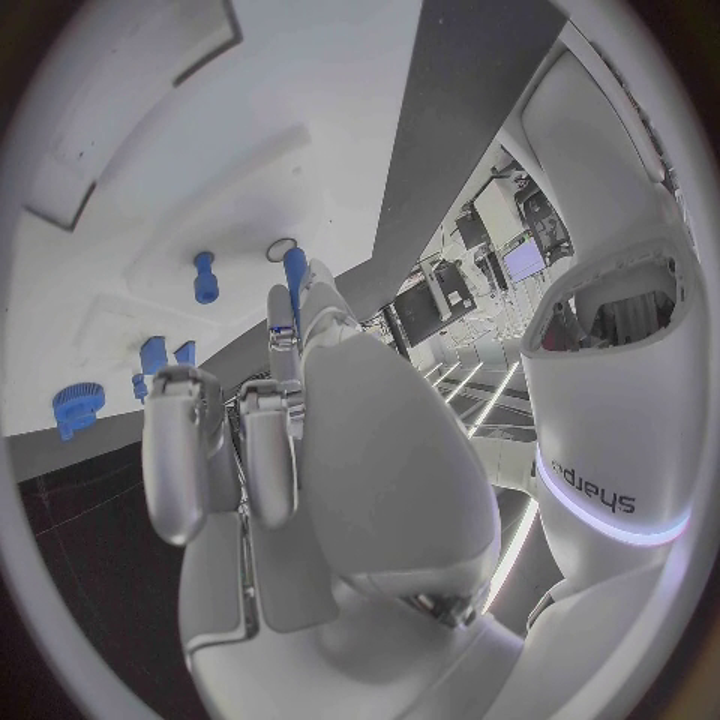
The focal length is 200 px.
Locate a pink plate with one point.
not in this picture

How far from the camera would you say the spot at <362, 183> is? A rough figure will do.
112 millimeters

